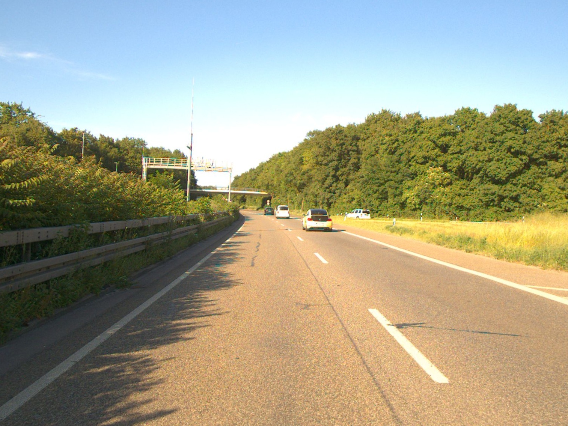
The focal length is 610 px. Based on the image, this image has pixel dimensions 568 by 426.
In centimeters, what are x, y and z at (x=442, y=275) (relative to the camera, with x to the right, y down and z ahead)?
(377, 142, 1431)

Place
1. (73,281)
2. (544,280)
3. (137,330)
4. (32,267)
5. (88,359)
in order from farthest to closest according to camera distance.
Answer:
1. (544,280)
2. (73,281)
3. (32,267)
4. (137,330)
5. (88,359)

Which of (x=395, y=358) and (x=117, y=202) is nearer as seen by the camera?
(x=395, y=358)

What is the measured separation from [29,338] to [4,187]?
2.16m

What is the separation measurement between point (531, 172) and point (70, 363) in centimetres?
7367

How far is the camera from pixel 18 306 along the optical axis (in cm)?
725

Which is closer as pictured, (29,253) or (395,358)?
(395,358)

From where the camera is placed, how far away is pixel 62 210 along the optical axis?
32.7 ft

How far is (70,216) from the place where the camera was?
10202mm

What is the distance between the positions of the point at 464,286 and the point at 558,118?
225 ft

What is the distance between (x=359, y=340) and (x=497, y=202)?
73.4 meters

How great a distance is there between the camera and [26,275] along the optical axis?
7986 mm

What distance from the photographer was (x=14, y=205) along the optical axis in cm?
780

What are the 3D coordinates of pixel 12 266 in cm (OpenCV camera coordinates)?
(-343, 64, 773)

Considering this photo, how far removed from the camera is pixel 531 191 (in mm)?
72575

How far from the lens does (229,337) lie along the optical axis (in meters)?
7.33

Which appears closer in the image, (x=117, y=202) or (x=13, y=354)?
(x=13, y=354)

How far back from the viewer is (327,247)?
24347mm

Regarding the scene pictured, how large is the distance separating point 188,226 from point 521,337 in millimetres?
17951

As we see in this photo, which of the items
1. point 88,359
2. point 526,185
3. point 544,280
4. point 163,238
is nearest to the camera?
point 88,359

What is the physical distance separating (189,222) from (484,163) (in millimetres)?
56424

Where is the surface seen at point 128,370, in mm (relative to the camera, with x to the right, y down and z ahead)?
(-1486, 1435, 5849)

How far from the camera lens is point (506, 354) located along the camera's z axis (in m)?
6.58
